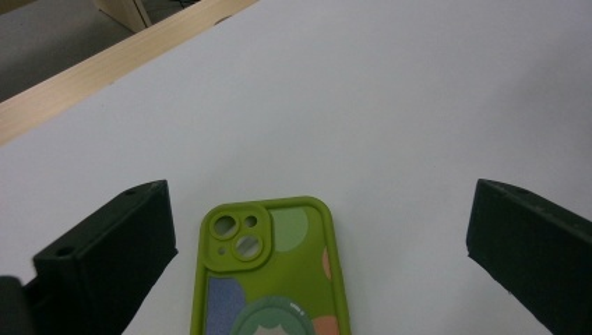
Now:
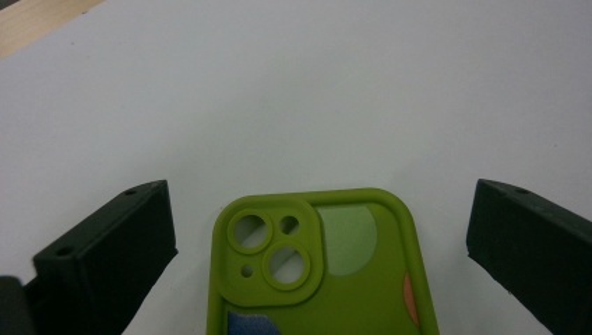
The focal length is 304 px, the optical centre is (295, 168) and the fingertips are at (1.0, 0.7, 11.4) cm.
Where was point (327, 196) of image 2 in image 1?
[276, 202]
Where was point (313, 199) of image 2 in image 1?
[267, 204]
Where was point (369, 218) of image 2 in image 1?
[303, 215]
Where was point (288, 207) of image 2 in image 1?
[250, 210]
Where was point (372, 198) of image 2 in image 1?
[306, 203]
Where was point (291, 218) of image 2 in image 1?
[252, 217]
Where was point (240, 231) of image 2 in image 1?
[221, 227]
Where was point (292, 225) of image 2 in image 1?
[254, 222]
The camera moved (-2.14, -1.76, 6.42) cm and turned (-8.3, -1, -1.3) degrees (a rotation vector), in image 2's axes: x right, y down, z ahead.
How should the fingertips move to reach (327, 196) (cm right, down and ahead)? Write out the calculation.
Same point in image 1: (276, 202)
Lens distortion: small
With the camera's turn undone = (276, 202) rotated by (8.3, 1, 1.3) degrees = (281, 157)
Disparity in x = 281 - 327 = -46 px
Pixels from centre = 281 - 295 = -14 px
Depth = (focal length * move right - pixels from centre * move ahead) / disparity = (304 * (-2.14) - (-14) * 6.42) / (-46) = (-650.56 - (-89.88)) / (-46) = -560.68 / (-46) = 12.2 cm
Right of the camera = (x - centre x) * depth / focal length = (327 - 295) * 12.2 / 304 = 1.3 cm
Down from the camera = (y - centre y) * depth / focal length = (196 - 168) * 12.2 / 304 = 1.1 cm
Offset = (right, down, depth) - fingertips = (1.3, 1.1, 12.2) - (1.0, 0.7, 11.4) = (0.3, 0.4, 0.8) cm
Would the fingertips close on that exact spot? maybe
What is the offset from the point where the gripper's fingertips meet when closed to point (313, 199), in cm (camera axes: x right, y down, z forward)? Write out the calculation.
Same point in image 1: (267, 204)
Lens distortion: small
With the camera's turn undone = (267, 204) rotated by (8.3, 1, 1.3) degrees = (272, 159)
Disparity in x = 272 - 313 = -41 px
Pixels from centre = 272 - 295 = -23 px
Depth = (focal length * move right - pixels from centre * move ahead) / disparity = (304 * (-2.14) - (-23) * 6.42) / (-41) = (-650.56 - (-147.66)) / (-41) = -502.9 / (-41) = 12.3 cm
Right of the camera = (x - centre x) * depth / focal length = (313 - 295) * 12.3 / 304 = 0.7 cm
Down from the camera = (y - centre y) * depth / focal length = (199 - 168) * 12.3 / 304 = 1.3 cm
Offset = (right, down, depth) - fingertips = (0.7, 1.3, 12.3) - (1.0, 0.7, 11.4) = (-0.3, 0.6, 0.9) cm
Would the fingertips close on that exact spot? maybe
